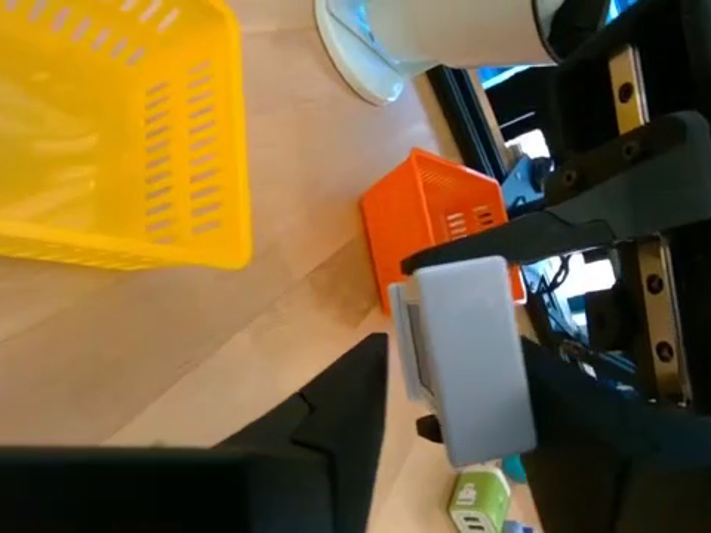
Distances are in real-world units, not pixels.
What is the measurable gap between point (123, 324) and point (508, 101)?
0.832m

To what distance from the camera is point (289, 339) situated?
261 millimetres

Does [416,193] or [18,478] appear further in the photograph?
[416,193]

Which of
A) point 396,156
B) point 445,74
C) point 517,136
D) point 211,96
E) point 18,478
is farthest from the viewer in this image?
point 517,136

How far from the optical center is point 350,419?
0.067 metres

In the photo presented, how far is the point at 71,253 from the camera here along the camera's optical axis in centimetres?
15.5

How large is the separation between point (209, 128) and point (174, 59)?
4.0 centimetres

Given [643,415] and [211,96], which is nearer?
[643,415]

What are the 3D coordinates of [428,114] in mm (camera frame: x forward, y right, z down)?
(480, 75, -153)

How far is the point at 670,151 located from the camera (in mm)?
114

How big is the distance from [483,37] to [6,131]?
10.23 inches

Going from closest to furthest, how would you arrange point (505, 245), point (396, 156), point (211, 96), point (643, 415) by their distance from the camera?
1. point (643, 415)
2. point (505, 245)
3. point (211, 96)
4. point (396, 156)

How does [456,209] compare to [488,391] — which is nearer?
[488,391]

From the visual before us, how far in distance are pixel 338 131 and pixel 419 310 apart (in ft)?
0.931

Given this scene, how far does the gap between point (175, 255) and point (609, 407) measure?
0.131 metres

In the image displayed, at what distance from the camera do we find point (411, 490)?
0.310m

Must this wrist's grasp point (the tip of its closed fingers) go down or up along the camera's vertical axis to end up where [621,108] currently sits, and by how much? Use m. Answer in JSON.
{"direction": "up", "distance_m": 0.070}

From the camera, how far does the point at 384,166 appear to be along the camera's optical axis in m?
0.385

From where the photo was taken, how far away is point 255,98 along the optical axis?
288 mm

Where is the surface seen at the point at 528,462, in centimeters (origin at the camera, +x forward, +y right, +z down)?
(8.7, 3.2, 3.7)

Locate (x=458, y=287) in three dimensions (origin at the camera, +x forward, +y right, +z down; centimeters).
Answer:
(8.3, 1.8, 0.4)

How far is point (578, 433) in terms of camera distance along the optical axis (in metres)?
0.066

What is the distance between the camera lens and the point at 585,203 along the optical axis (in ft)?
0.387

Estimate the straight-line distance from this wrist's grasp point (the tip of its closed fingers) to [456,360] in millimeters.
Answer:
26

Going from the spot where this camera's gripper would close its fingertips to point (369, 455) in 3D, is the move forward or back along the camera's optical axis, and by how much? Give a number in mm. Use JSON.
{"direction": "back", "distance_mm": 26}

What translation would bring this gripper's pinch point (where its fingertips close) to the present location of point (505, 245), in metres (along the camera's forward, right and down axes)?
(0.007, 0.017, -0.025)
